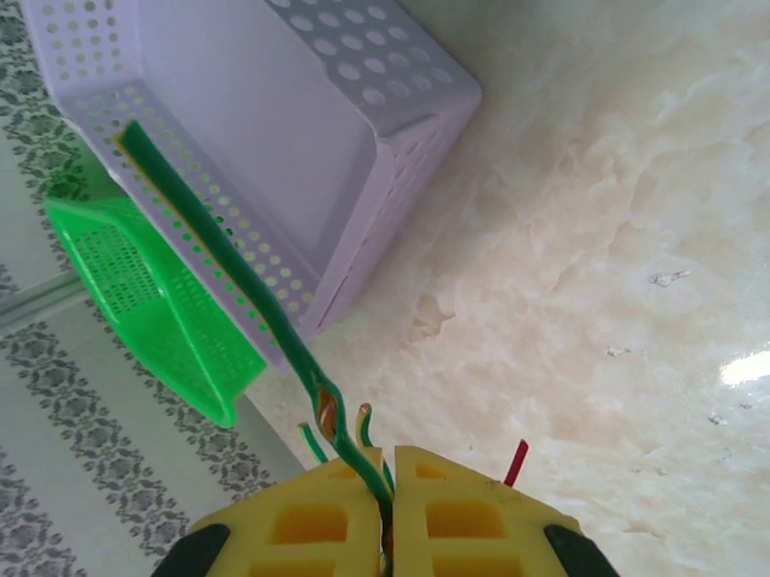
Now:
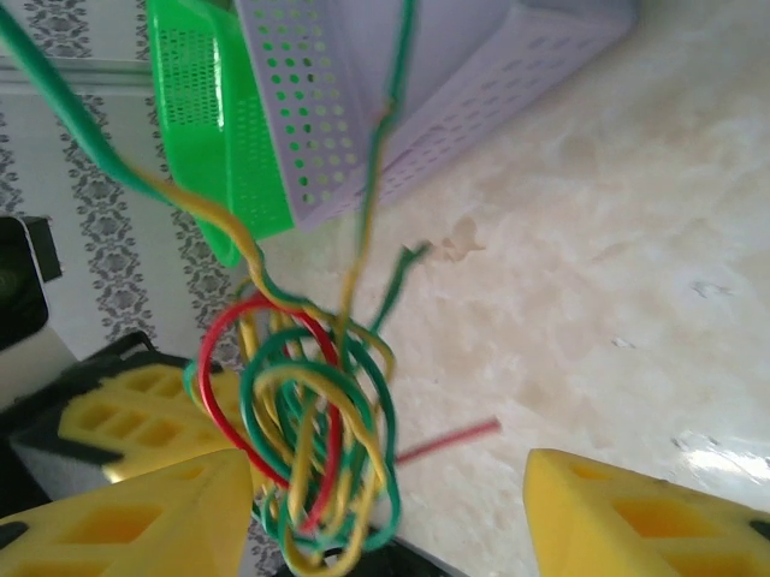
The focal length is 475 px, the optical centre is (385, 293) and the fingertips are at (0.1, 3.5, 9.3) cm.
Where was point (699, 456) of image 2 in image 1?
[741, 424]
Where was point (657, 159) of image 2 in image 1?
[561, 188]
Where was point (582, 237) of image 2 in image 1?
[533, 274]
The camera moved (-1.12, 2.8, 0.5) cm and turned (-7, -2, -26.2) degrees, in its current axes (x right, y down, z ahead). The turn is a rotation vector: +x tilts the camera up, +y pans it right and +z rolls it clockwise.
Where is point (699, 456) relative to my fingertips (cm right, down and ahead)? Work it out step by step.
In image 1: (741, 424)
Lens distortion: small
With the camera's turn undone = (741, 424) rotated by (7, 2, 26.2) degrees = (670, 510)
Shift in y = 510 - 456 = 54 px
Pixels from centre = 510 - 293 = 217 px
Depth = (focal length * move down - pixels from centre * move ahead) / shift = (475 * 2.8 - 217 * 0.5) / 54 = (1330 - 108.5) / 54 = 1221.5 / 54 = 22.6 cm
Right of the camera ≈ 15.2 cm
Down from the camera ≈ 7.9 cm
Offset = (right, down, depth) - fingertips = (15.2, 7.9, 22.6) - (0.1, 3.5, 9.3) = (15.1, 4.4, 13.3) cm
Between the fingers? no
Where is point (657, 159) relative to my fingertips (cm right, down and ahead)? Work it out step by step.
In image 1: (561, 188)
Lens distortion: small
With the camera's turn undone = (561, 188) rotated by (7, 2, 26.2) degrees = (627, 223)
Shift in y = 223 - 159 = 64 px
Pixels from centre = 223 - 293 = -70 px
Depth = (focal length * move down - pixels from centre * move ahead) / shift = (475 * 2.8 - (-70) * 0.5) / 64 = (1330 - (-35)) / 64 = 1365 / 64 = 21.3 cm
Right of the camera ≈ 12.4 cm
Down from the camera ≈ -6.1 cm
Offset = (right, down, depth) - fingertips = (12.4, -6.1, 21.3) - (0.1, 3.5, 9.3) = (12.3, -9.6, 12.0) cm
Between the fingers? no
